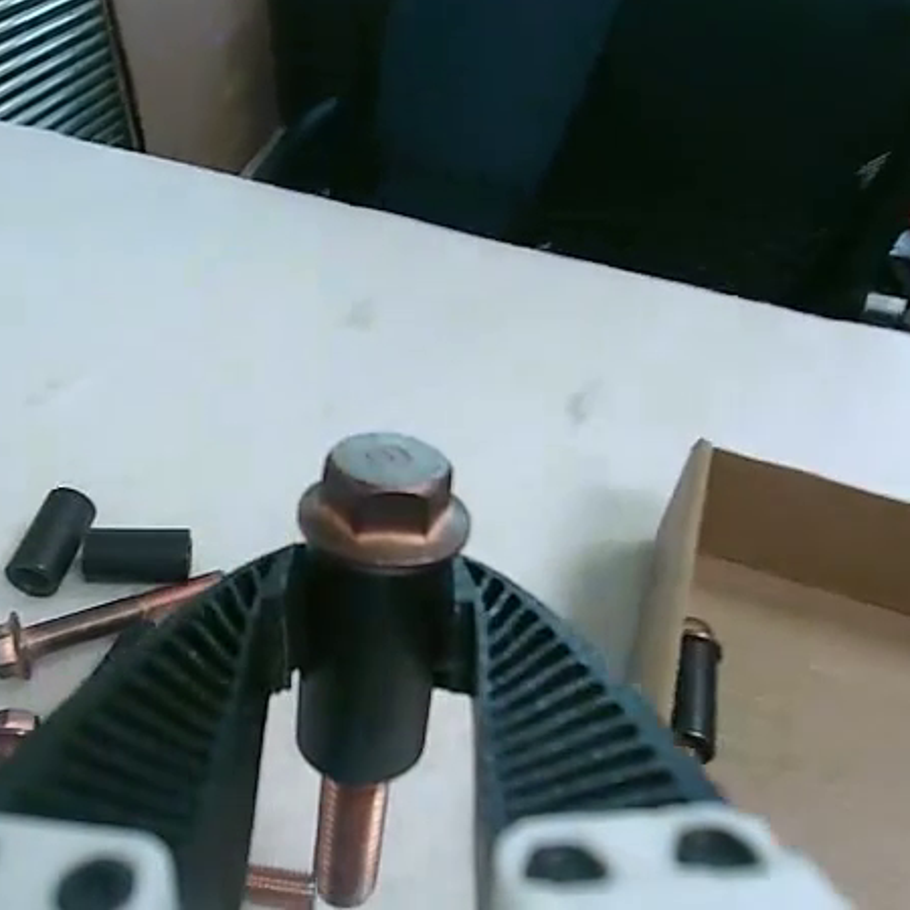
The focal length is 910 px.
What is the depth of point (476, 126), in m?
0.690
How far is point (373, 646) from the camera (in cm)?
12.1
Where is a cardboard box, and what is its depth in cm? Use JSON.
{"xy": [870, 615], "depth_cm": 32.5}
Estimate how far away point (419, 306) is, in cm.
44.5
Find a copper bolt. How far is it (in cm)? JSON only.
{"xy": [352, 809], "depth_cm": 13.9}
